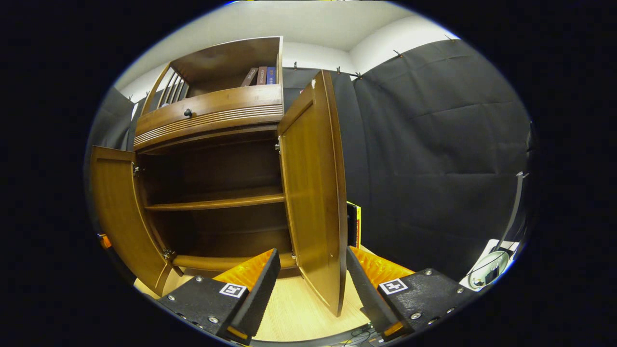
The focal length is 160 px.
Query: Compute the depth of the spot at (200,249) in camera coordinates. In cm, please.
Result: I'd say 53 cm.
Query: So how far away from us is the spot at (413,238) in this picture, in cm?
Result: Close to 81 cm.
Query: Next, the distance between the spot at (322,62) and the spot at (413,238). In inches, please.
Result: Around 77 in.
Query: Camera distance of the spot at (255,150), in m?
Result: The spot at (255,150) sits about 0.74 m away.
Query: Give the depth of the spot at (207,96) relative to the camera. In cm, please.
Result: It's 34 cm away.
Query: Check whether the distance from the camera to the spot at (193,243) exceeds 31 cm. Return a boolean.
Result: true
